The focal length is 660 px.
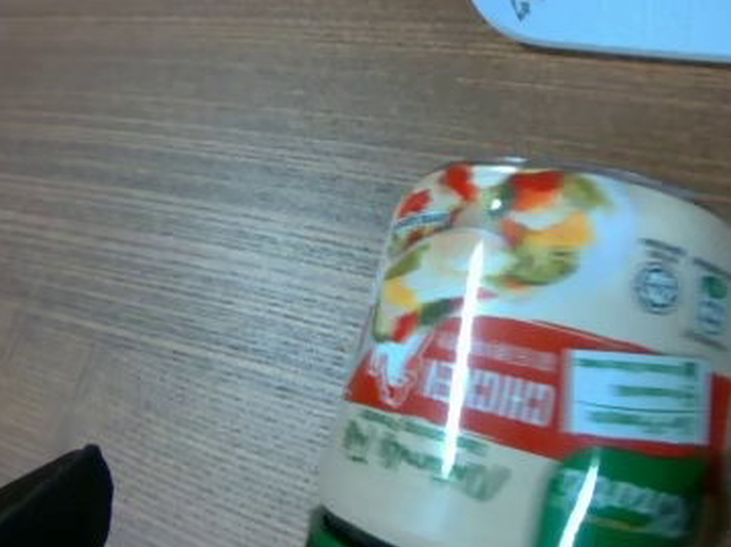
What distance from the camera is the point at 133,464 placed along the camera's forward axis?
0.196 m

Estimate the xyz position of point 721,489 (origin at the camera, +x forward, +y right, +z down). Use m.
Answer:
(0.087, 0.049, 0.030)

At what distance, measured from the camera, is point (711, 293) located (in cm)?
8.8

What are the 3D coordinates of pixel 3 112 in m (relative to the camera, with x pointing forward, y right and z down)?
(0.266, -0.139, -0.063)

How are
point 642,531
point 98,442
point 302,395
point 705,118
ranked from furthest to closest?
point 98,442 → point 302,395 → point 705,118 → point 642,531

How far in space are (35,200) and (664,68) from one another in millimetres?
212

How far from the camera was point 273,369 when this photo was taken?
0.610 feet

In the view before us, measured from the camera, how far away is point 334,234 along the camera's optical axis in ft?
0.621

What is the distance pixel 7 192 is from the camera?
0.251 m

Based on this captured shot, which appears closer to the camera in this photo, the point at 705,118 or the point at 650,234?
the point at 650,234

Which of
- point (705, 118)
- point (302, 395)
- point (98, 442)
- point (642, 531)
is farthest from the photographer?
point (98, 442)

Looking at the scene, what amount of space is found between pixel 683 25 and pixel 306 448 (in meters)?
0.140

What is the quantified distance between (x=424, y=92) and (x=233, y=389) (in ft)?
0.330

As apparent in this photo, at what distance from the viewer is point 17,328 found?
0.230 m

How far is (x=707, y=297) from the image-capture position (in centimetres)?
8.7

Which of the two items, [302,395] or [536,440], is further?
[302,395]

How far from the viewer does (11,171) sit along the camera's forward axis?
25.4cm

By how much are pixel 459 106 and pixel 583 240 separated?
0.346 feet

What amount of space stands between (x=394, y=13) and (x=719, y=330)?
0.151 meters

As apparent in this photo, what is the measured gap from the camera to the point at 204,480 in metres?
0.185

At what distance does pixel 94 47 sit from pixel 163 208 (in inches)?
3.26

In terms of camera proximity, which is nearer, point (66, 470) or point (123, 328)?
point (66, 470)

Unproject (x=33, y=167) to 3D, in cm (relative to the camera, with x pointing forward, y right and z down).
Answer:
(24.9, -11.9, -3.9)
